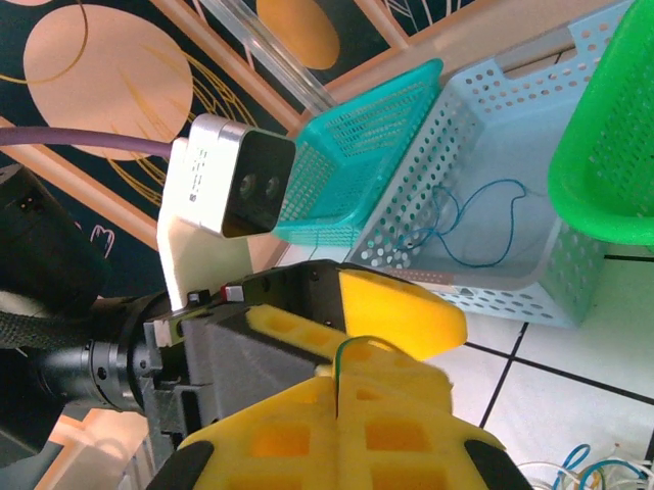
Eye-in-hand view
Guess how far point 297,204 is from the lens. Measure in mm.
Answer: 758
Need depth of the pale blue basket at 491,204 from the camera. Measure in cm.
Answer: 43.3
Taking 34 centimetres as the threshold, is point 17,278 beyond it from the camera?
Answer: nope
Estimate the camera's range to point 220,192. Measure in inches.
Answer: 5.5
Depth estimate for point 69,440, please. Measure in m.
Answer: 0.673
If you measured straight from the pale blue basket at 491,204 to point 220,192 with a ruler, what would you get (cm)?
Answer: 36.4
